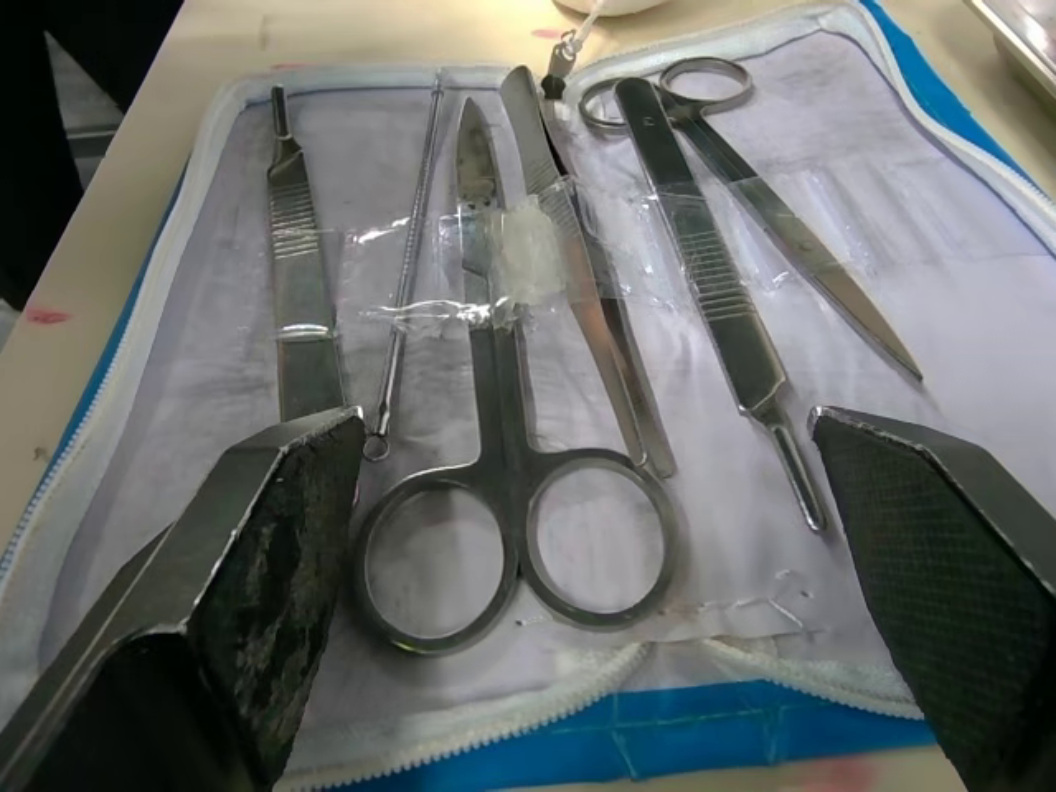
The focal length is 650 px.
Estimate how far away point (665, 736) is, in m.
0.079
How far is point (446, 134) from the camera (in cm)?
15.1
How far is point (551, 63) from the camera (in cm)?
16.7
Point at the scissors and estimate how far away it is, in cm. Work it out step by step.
Pixel: (512, 474)
Opposite edges: (429, 470), (660, 597)
Apparent size = sqrt((660 - 429)^2 + (597 - 470)^2) = 264 px
Actual size ≈ 3.9 cm
Distance from the camera = focal length * actual size / apparent size = 650 * 3.9 / 264 = 9.6 cm
